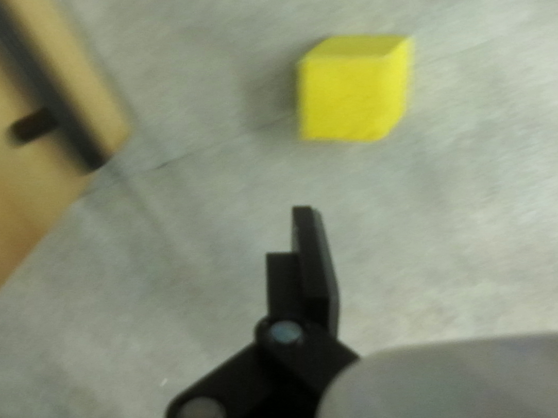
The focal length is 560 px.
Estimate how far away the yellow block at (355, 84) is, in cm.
25.4
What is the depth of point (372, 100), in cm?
24.8
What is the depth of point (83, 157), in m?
0.236
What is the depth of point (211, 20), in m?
0.272
